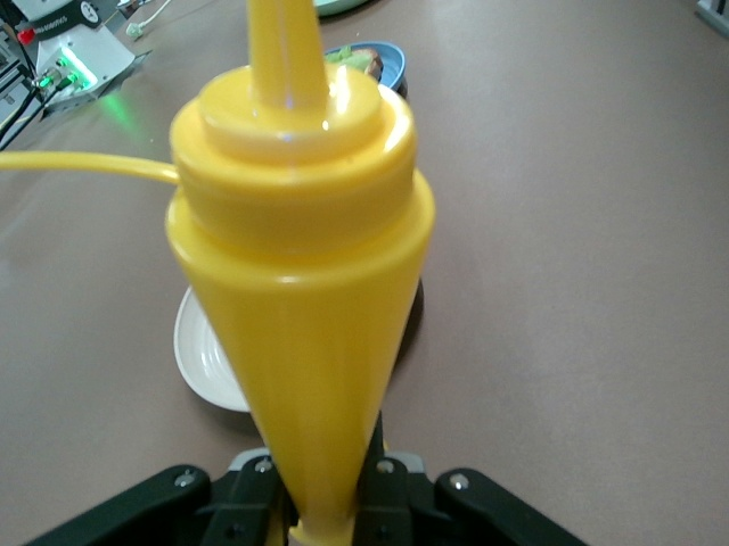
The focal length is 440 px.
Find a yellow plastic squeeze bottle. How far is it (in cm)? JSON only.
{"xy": [302, 211], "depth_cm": 6.0}
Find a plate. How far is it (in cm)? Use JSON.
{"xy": [203, 364], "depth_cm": 31.8}
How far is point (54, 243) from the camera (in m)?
0.558
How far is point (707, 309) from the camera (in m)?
0.245
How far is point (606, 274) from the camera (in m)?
0.279
